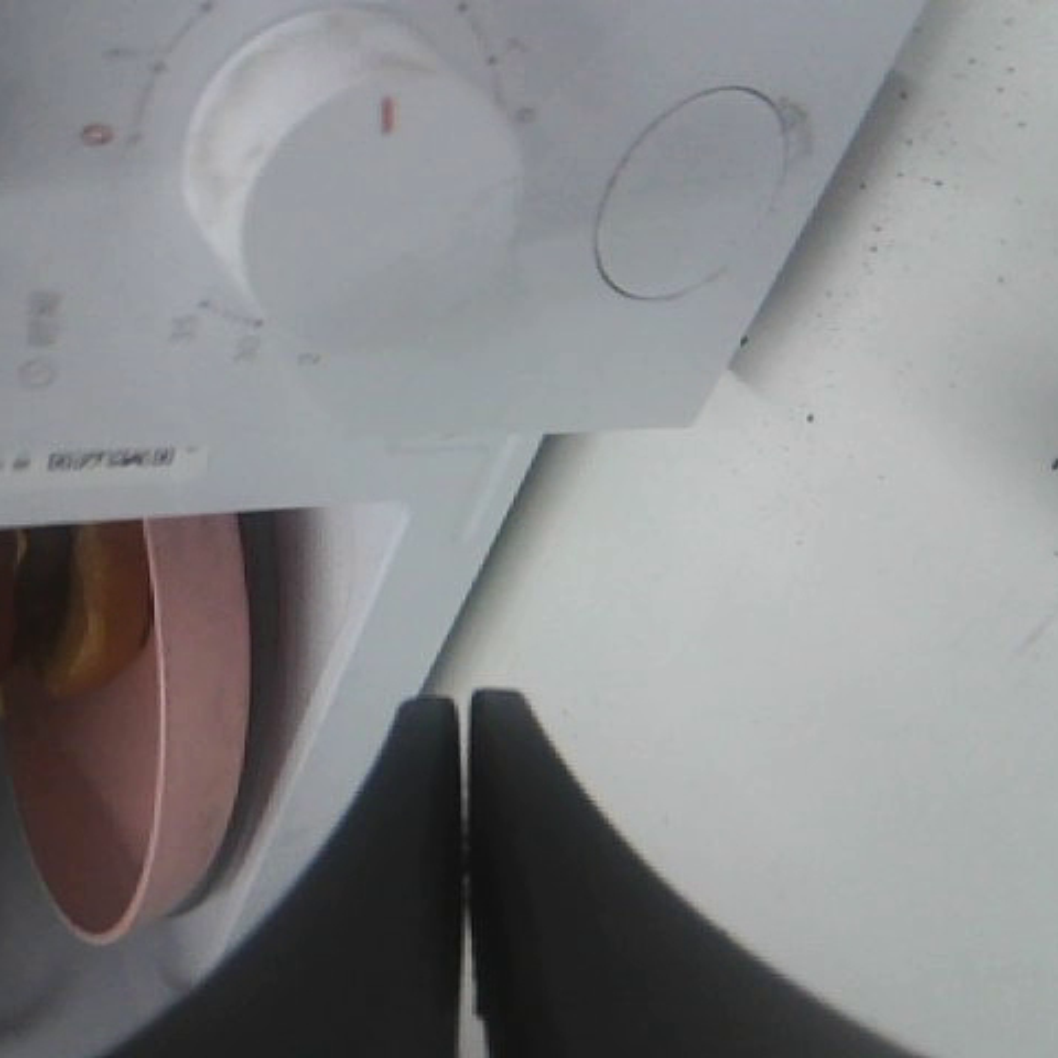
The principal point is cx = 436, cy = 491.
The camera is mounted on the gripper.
What is the 3D position of the round button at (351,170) relative to the camera, given as x, y, z in meters with axes x right, y down, z forward?
[-0.009, -0.033, 0.116]
